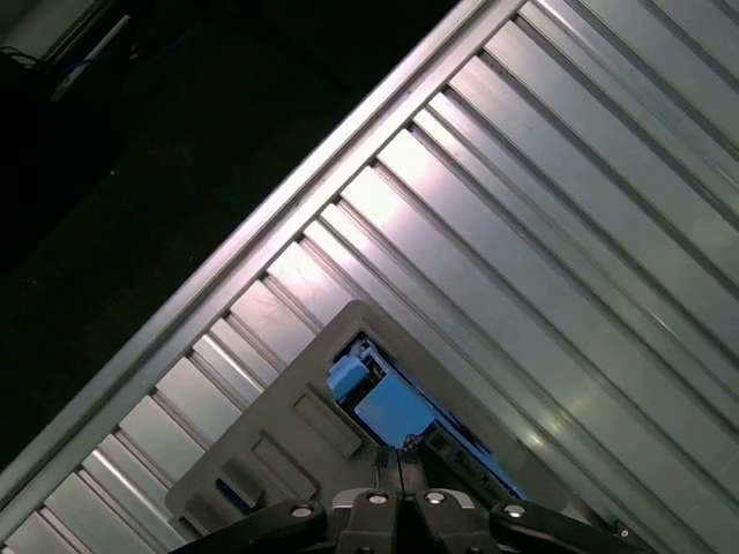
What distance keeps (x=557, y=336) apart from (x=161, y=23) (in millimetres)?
1258

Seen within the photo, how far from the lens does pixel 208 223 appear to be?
3.760 feet

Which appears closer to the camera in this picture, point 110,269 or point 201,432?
point 201,432

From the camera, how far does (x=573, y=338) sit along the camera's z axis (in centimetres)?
34.1

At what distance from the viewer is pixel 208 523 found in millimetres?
310

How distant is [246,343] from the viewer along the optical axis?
0.34 meters

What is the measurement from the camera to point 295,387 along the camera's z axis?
0.33 meters

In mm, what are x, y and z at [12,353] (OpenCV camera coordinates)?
(-900, 180, 1136)

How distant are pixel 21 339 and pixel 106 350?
0.22 meters

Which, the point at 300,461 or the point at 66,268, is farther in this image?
the point at 66,268

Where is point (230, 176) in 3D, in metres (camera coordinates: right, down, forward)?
(-0.352, -0.268, 1.150)

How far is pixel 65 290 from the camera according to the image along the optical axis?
1144mm

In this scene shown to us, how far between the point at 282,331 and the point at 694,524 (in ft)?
1.11

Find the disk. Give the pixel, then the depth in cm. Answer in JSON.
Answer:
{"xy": [392, 411], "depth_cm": 18.1}

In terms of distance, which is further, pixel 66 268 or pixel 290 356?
pixel 66 268

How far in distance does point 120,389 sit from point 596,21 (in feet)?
1.50

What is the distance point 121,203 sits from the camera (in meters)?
1.15

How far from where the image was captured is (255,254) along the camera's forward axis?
1.125ft
